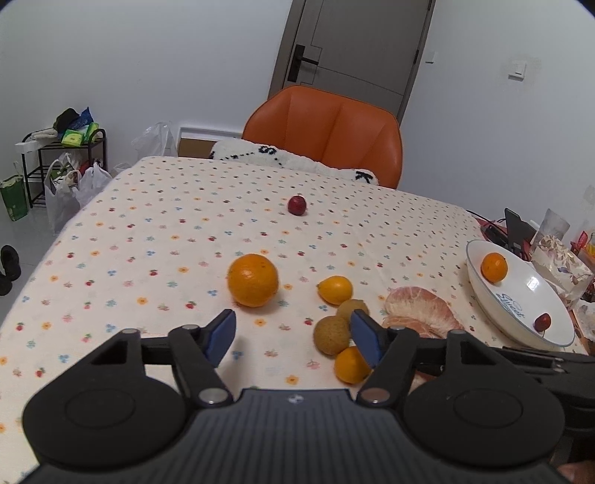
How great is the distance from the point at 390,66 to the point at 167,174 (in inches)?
64.77

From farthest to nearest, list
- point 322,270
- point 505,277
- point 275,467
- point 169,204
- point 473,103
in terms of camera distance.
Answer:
point 473,103, point 505,277, point 169,204, point 322,270, point 275,467

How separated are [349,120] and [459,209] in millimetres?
414

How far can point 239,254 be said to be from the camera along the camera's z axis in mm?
251

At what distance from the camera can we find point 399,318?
21.1 centimetres

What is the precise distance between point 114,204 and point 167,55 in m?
1.46

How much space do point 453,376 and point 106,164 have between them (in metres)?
1.95

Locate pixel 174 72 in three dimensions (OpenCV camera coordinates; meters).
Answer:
(-0.685, -1.002, 1.225)

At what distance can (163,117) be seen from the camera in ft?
4.50

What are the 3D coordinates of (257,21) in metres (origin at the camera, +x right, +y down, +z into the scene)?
(-0.211, -1.262, 1.139)

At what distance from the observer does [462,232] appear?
1.468ft

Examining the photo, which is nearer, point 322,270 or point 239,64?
point 322,270

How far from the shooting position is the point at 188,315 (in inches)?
7.09

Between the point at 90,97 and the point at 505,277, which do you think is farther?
the point at 90,97

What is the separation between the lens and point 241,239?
27.0cm

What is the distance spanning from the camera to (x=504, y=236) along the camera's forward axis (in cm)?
46.6

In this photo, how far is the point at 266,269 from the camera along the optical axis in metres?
0.19

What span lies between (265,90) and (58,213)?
136.0 centimetres

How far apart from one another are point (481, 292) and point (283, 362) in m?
0.22

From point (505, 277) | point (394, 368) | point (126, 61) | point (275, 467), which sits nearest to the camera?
point (275, 467)

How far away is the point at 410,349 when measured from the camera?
0.08 m

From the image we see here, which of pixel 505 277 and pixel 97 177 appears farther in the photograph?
pixel 97 177

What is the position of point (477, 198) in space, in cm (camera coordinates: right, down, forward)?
(81.4, -22.7, 102.9)
